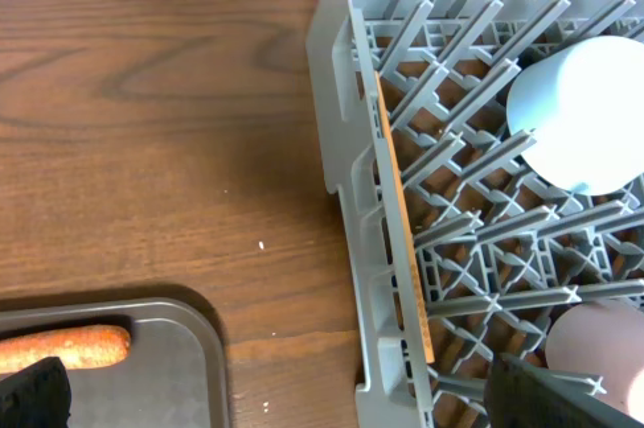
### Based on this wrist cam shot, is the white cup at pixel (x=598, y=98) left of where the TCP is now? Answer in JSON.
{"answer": false}

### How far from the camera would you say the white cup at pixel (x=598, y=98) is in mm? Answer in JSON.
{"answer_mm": 287}

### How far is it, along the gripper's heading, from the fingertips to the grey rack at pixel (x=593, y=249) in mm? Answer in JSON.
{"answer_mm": 241}

